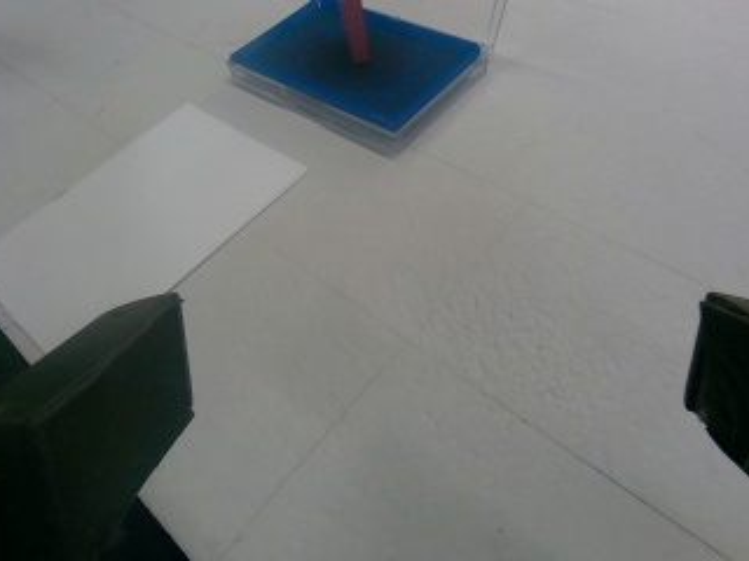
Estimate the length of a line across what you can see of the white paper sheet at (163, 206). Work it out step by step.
Physical size ≈ 14.7 cm
Edges: (12, 315), (253, 142)
Apparent size = √((253 - 12)² + (315 - 142)²) = 297 px
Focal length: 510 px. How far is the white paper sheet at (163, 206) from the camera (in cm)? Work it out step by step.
Distance from the camera = focal length · physical size / apparent size = 510 · 14.7 / 297 = 25.2 cm
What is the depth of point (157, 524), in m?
0.17
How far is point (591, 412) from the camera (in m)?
0.18
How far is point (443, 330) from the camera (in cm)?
20.6
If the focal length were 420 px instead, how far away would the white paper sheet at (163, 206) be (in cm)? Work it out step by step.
Distance from the camera = focal length · physical size / apparent size = 420 · 14.7 / 297 = 20.8 cm
